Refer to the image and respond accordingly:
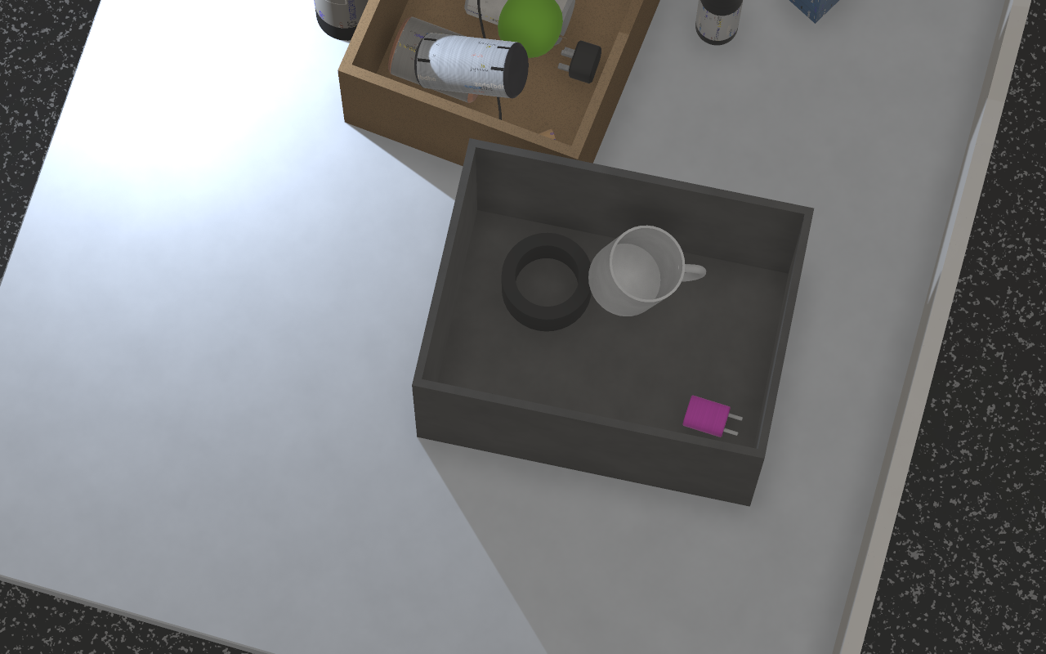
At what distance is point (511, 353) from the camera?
3.82 m

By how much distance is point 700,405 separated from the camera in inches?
148.64

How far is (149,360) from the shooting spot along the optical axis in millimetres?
3818

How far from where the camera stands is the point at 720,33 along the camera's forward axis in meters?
3.91

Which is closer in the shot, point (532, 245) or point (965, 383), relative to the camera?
point (532, 245)

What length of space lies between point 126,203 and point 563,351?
55.8cm

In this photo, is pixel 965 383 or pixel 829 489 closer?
pixel 829 489

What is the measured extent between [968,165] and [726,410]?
40.2 cm

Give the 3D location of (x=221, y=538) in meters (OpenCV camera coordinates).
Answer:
(-0.352, 0.247, 3.755)

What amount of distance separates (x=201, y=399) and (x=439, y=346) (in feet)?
0.98

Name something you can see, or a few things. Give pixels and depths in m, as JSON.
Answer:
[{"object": "mug", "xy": [639, 271], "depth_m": 3.806}, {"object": "plug", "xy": [708, 416], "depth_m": 3.772}]

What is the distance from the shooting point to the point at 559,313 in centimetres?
378.5

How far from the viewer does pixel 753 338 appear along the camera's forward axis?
382.7 centimetres

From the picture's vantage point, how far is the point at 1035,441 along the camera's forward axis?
471.3 cm

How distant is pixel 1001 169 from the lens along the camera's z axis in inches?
190.44

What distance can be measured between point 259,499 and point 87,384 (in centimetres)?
25.0

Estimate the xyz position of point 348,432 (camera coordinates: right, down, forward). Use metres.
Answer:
(-0.206, 0.124, 3.793)
